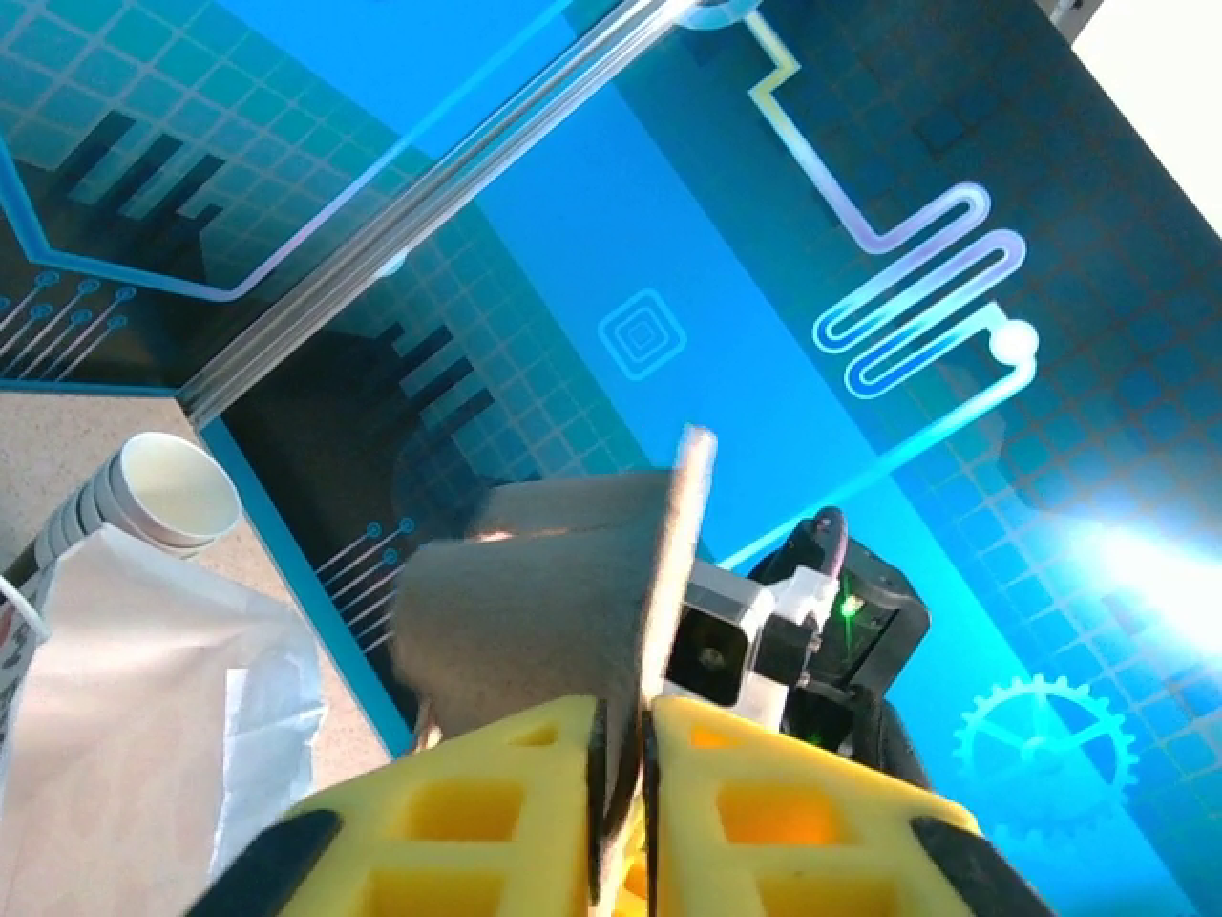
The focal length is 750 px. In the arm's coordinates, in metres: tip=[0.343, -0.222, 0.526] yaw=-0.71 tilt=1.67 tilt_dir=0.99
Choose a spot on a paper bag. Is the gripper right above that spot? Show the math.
Paper bag: pixel (172, 711)
Spot straight below the gripper: (621, 730)
Gap right in the picture ≈ 0.006 m, ignoring height (the point only appears left of the landing spot because of the viewpoint)
Gap up in the picture ≈ 0.274 m
Picture right, in the arm's axes = (cos(yaw), sin(yaw)) = (cos(-0.71), sin(-0.71)) = (0.758, -0.652)
Picture up, in the arm's axes = (-sin(yaw), cos(yaw)) = (0.652, 0.758)
Move = gap right · picture right + gap up · picture up = 0.006 · (0.758, -0.652) + 0.274 · (0.652, 0.758) = (0.183, 0.204) m
New position = tip + move = (0.343, -0.222) + (0.183, 0.204) = (0.526, -0.018) m
Distance to move = √(0.183² + 0.204²) = 0.274 m
Lined up (within 0.02 m)? 0.274 ≥ 0.02, so no
